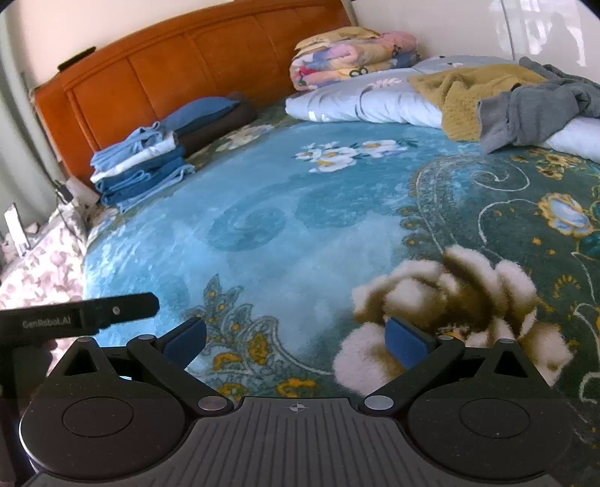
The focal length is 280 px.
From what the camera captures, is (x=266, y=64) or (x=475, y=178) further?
(x=266, y=64)

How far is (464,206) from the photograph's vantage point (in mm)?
246

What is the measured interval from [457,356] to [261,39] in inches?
57.08

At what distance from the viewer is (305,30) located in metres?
1.13

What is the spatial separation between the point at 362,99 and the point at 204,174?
1.343 feet

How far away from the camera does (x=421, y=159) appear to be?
352 millimetres

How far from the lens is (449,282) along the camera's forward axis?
0.18m

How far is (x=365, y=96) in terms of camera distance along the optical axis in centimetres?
53.2

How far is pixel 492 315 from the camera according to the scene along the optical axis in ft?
0.49

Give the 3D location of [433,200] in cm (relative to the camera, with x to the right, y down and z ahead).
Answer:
(14.5, -6.1, 27.1)

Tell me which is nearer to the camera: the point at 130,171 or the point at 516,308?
the point at 516,308

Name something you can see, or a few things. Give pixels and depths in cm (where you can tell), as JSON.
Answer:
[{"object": "crumpled grey garment", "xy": [532, 109]}, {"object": "wooden headboard", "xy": [187, 63], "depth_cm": 89.4}, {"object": "mustard-yellow garment", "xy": [468, 89], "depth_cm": 34.0}]

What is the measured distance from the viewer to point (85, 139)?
30.31 inches

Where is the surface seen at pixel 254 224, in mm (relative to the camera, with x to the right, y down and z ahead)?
(-53, -42, 348)

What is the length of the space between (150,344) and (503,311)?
198 millimetres

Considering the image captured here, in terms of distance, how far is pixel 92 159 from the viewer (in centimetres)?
54.4

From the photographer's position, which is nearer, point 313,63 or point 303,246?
point 303,246

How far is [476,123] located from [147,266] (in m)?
0.54
